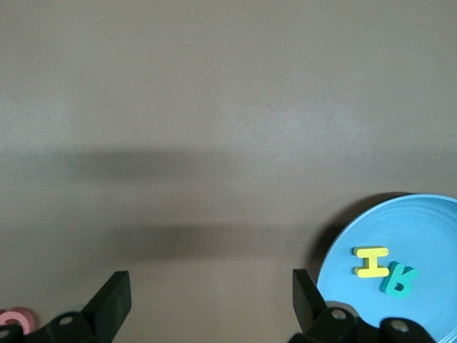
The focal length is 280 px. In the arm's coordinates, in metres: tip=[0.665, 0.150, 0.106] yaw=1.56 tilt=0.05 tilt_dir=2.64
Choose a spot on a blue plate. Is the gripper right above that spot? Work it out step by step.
Blue plate: pixel (420, 236)
Spot straight below the gripper: (215, 225)
Gap right in the image ≈ 0.208 m
Gap up in the image ≈ -0.016 m
Image right, in the arm's axes = (cos(yaw), sin(yaw)) = (cos(1.56), sin(1.56)) = (0.011, 1.000)
Image up, in the arm's axes = (-sin(yaw), cos(yaw)) = (-1.000, 0.011)
Move = gap right × image right + gap up × image up = 0.208 × (0.011, 1.000) + (-0.016) × (-1.000, 0.011) = (0.018, 0.208) m
Goal = tip + move = (0.665, 0.150) + (0.018, 0.208) = (0.683, 0.358) m
Length of the move = √(0.018² + 0.208²) = 0.209 m
Lined up (within 0.02 m)? 0.209 ≥ 0.02, so no
